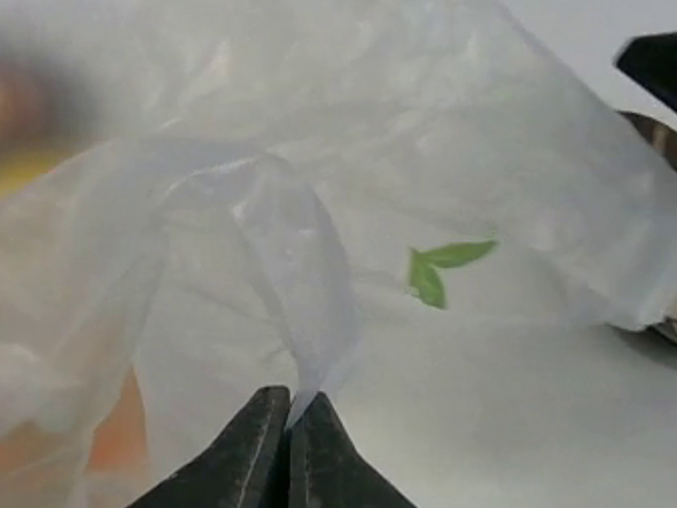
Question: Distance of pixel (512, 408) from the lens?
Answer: 52.0 cm

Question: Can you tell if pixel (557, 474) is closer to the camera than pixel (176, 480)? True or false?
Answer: False

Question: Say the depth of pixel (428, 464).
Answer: 46.8 cm

